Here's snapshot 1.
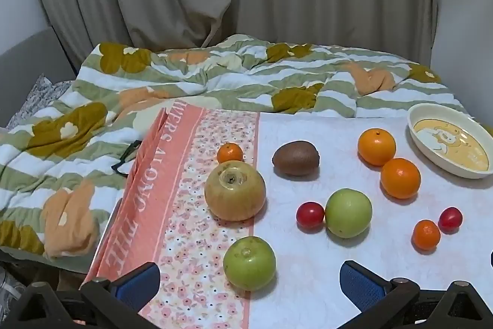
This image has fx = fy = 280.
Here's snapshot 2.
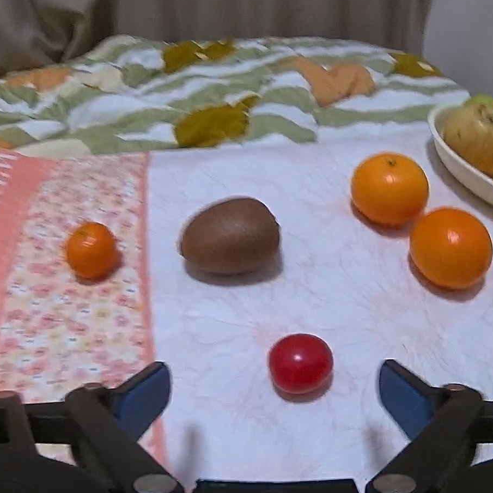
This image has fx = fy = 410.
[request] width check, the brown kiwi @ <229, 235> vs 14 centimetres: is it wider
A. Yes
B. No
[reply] B
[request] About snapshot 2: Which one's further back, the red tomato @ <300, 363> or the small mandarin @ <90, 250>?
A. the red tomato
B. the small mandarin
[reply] B
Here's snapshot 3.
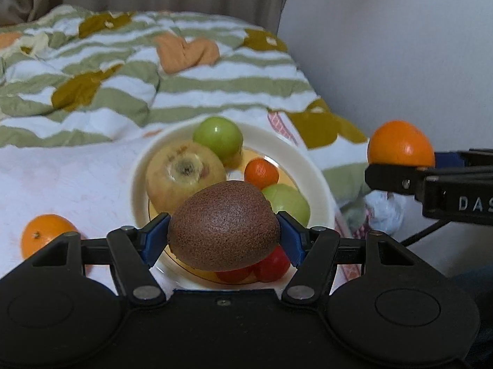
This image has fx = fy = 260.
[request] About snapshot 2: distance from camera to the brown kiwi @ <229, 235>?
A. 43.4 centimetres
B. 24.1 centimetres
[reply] B
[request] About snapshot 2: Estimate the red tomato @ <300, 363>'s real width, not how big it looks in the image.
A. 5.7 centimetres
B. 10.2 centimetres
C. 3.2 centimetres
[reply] C
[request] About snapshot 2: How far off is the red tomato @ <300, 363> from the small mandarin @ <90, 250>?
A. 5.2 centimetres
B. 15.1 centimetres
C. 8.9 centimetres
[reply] B
